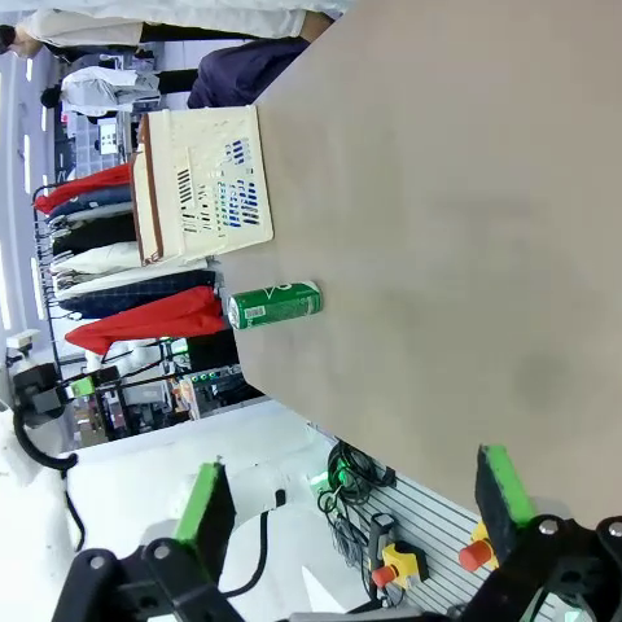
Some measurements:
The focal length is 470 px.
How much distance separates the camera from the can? 64.5 cm
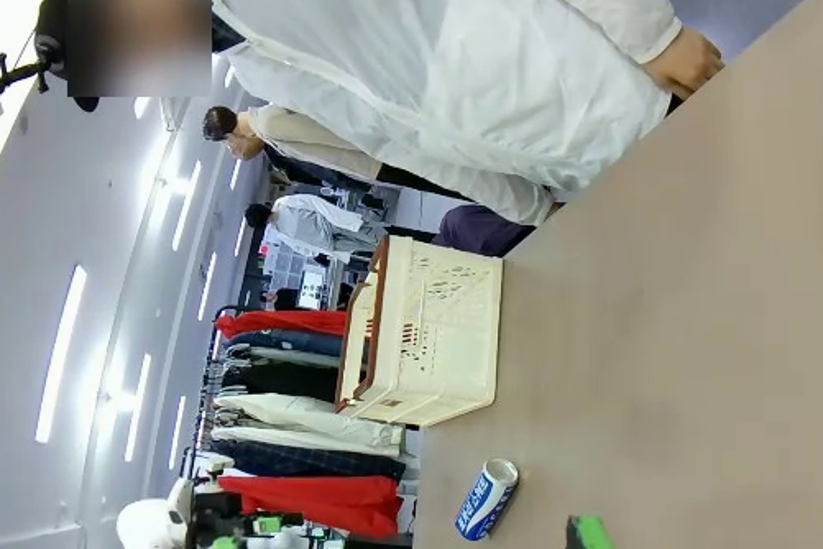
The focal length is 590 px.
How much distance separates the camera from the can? 81.0 cm
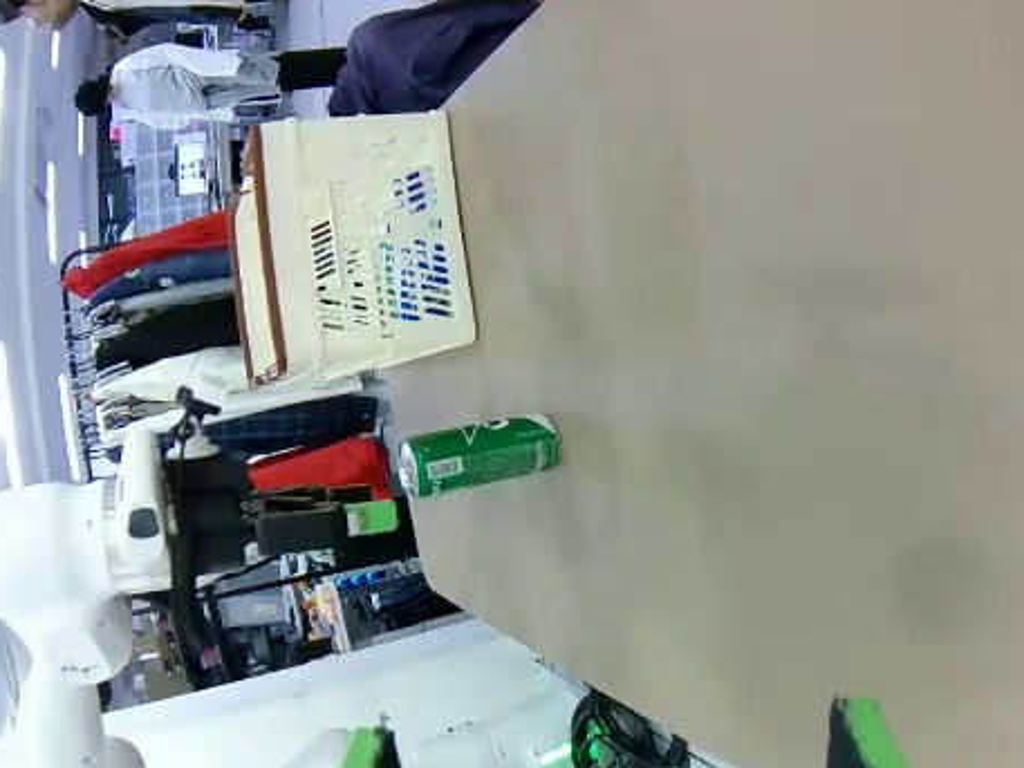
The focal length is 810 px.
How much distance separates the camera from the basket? 73.2 cm
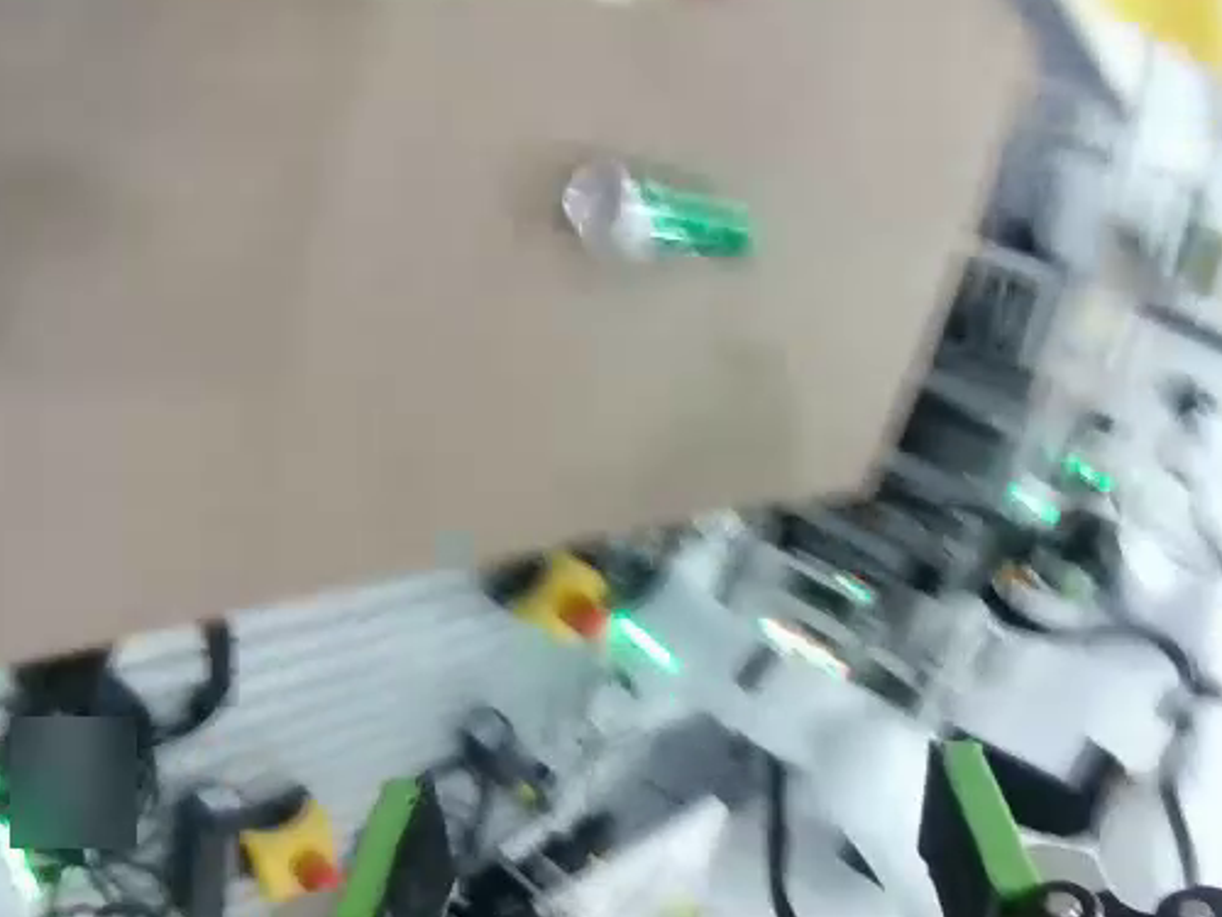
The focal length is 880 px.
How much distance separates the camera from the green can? 48.0 cm
